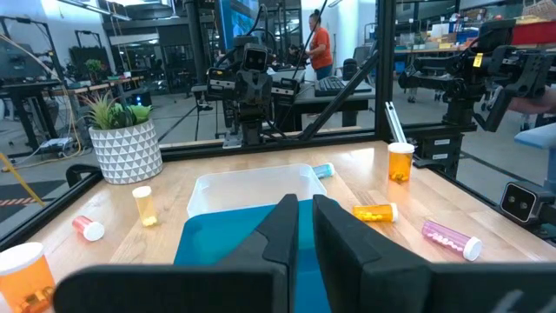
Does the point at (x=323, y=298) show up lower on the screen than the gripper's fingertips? yes
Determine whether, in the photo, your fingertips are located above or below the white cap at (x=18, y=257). above
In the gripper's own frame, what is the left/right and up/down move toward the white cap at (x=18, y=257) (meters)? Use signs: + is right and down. (-0.281, 0.139)
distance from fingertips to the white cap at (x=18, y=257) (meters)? 0.343
